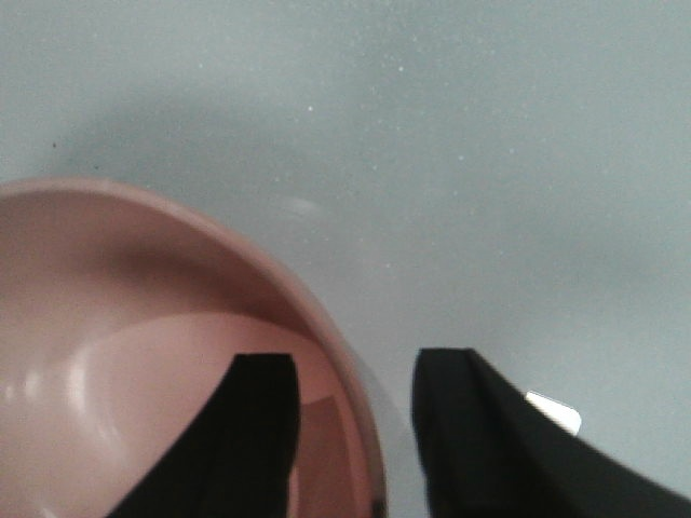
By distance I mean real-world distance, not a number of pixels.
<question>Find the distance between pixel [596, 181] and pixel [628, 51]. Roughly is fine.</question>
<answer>4 cm</answer>
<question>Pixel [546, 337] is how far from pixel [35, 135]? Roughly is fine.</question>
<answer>17 cm</answer>
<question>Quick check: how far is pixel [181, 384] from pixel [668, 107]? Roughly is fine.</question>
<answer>16 cm</answer>
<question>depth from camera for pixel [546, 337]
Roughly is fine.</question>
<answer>15 cm</answer>
